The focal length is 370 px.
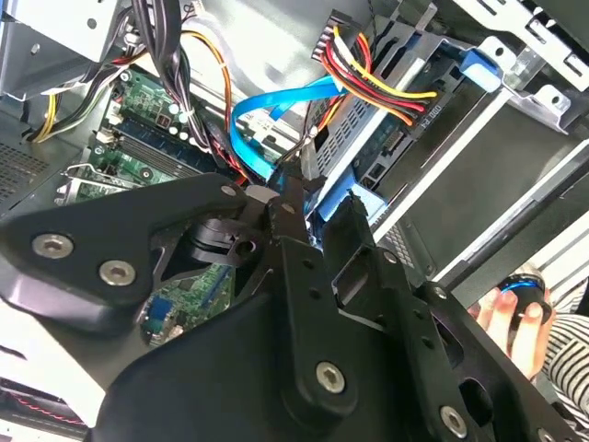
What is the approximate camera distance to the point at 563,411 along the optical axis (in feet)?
2.221

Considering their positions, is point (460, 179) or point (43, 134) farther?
point (43, 134)

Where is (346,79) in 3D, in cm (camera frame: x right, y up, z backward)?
(2.4, 6.2, -16.3)

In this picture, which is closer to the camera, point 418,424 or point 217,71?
point 418,424

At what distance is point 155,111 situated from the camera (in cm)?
29.8

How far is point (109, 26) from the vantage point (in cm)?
13.8

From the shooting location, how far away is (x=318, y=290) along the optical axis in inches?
3.26

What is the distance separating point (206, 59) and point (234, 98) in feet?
0.123

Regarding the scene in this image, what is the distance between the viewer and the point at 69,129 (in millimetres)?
315

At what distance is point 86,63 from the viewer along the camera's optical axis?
212 mm

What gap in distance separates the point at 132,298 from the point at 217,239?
0.043m

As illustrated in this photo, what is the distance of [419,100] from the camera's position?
0.515 feet

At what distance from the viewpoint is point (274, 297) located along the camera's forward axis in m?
0.083

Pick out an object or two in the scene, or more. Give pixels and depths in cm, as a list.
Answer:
- disk [373, 148]: 18.2 cm

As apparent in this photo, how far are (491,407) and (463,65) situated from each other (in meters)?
0.127

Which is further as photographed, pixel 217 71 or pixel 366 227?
pixel 217 71

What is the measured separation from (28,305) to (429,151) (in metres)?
0.167

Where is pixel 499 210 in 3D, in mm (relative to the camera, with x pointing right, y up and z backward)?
(113, 5, -198)
